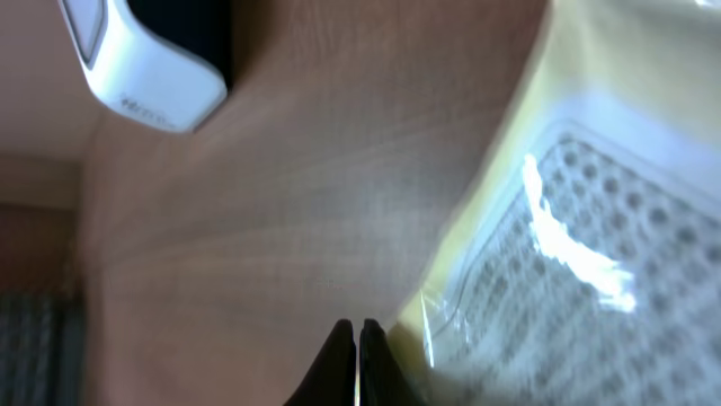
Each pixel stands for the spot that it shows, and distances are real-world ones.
pixel [581, 183] → pixel [43, 25] length ... 53.6 cm
pixel [403, 312] → pixel [346, 130] length ... 6.7 cm
pixel [94, 140] → pixel [435, 177] length ... 73.0 cm
pixel [346, 130] camera distance ... 13.4 cm
pixel [581, 183] distance to camera ... 7.4 cm
